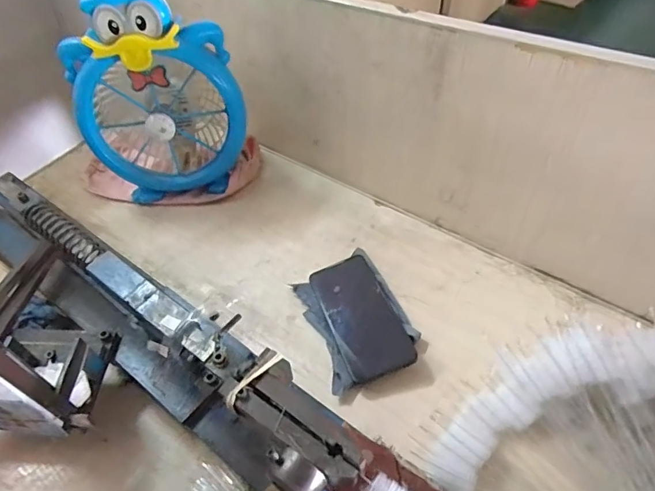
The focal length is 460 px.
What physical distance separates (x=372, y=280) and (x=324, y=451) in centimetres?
28.2

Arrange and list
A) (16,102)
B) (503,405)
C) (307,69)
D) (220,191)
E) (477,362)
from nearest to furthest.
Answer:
1. (503,405)
2. (477,362)
3. (307,69)
4. (220,191)
5. (16,102)

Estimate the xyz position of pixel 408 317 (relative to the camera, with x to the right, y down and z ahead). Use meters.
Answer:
(0.097, 0.088, 0.565)

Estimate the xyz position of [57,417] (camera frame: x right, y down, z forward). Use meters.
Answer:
(-0.245, 0.156, 0.397)

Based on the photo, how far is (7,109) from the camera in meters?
1.031

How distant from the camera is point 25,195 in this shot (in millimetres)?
493

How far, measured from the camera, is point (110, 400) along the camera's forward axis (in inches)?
20.01

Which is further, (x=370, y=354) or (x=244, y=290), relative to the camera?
(x=244, y=290)

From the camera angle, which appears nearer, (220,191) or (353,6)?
(353,6)

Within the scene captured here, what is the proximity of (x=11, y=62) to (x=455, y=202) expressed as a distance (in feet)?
3.238

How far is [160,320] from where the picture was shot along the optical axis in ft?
1.274

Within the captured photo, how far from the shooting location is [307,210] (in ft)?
2.281

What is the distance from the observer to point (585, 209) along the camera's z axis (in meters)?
0.516

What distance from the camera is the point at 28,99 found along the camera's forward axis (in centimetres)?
105.8

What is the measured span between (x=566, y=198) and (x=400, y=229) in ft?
0.701

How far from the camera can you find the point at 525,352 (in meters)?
0.482

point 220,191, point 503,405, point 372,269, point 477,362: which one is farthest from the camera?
point 220,191

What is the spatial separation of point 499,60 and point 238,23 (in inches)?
16.08

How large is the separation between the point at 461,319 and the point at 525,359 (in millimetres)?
101

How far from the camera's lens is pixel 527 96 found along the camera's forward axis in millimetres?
478

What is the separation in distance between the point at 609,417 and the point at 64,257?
2.057 feet

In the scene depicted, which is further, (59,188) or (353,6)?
(59,188)

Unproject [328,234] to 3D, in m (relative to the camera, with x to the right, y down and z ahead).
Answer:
(0.000, -0.015, 0.664)
